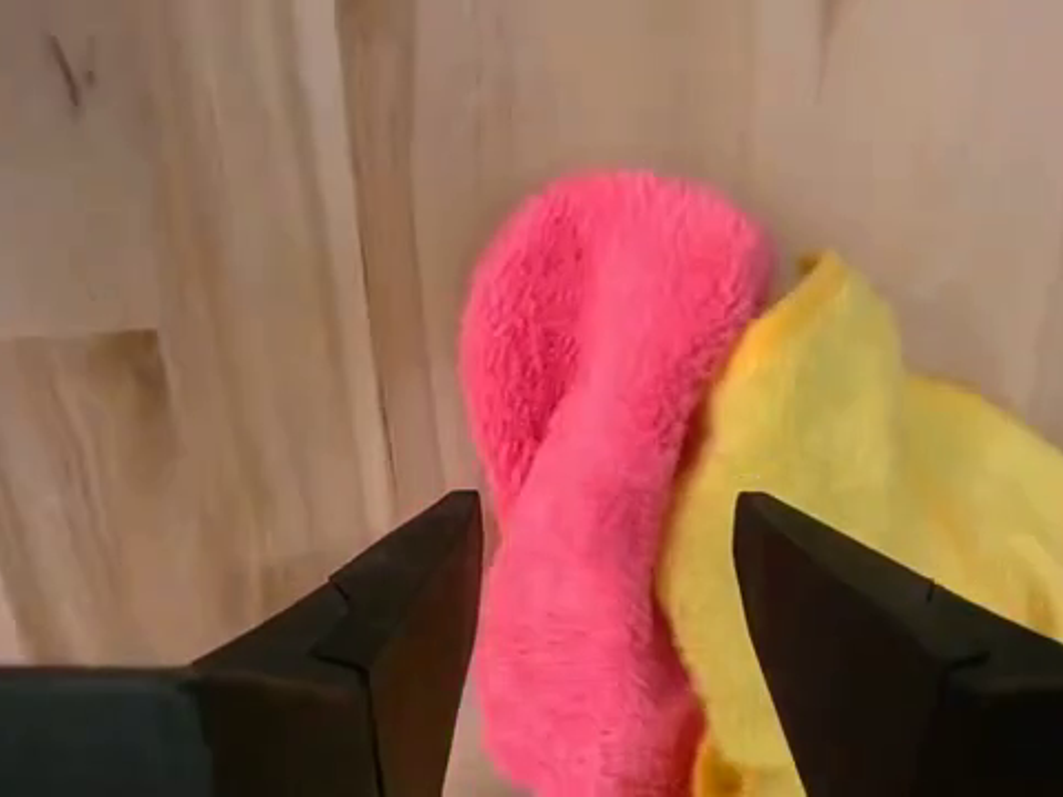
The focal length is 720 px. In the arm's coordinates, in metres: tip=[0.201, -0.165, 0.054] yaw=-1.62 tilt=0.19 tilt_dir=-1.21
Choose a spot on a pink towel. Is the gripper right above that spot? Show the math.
Pink towel: pixel (592, 446)
Going straight down, the gripper lands at: (575, 460)
Error right in the image ~ 0.004 m
Error up in the image ~ 0.003 m
Image right, in the arm's axes = (cos(yaw), sin(yaw)) = (cos(-1.62), sin(-1.62)) = (-0.049, -0.999)
Image up, in the arm's axes = (-sin(yaw), cos(yaw)) = (0.999, -0.049)
Move = error right * image right + error up * image up = 0.004 * (-0.049, -0.999) + 0.003 * (0.999, -0.049) = (0.003, -0.004) m
Target = tip + move = (0.201, -0.165) + (0.003, -0.004) = (0.204, -0.169) m
Distance to move = sqrt(0.003**2 + (-0.004)**2) = 0.005 m
Lined up (within 0.02 m)? 0.005 < 0.02, so yes
